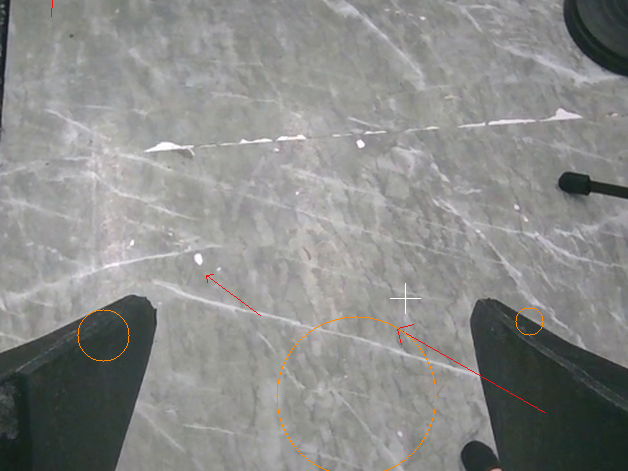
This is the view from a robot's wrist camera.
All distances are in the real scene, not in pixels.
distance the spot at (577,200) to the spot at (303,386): 240 millimeters
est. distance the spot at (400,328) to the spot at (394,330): 4 millimeters
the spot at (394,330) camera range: 366 millimeters
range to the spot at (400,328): 367 millimeters
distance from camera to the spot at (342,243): 385 millimeters
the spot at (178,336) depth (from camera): 359 millimeters
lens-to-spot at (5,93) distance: 411 millimeters
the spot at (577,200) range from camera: 404 millimeters
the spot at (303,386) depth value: 352 millimeters
